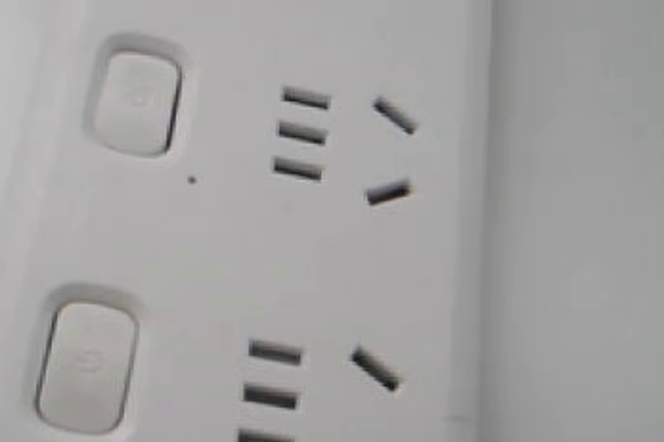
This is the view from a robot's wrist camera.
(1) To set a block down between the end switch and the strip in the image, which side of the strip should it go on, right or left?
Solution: left
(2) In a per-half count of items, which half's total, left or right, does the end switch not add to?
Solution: right
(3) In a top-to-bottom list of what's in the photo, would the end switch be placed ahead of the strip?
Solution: no
